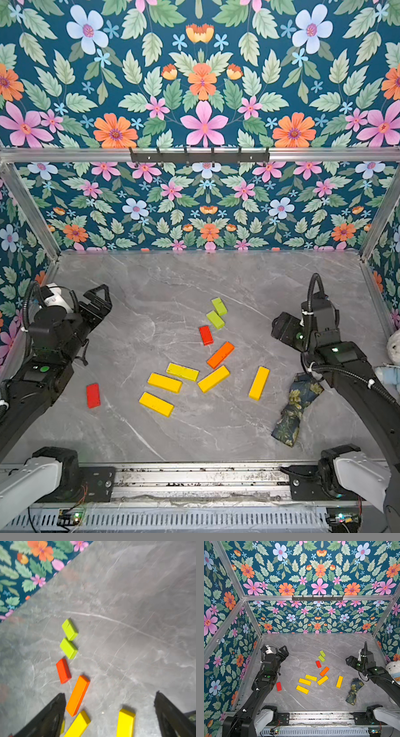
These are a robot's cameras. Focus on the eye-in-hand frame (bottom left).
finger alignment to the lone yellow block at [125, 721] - 0.04 m right, 0.14 m down.
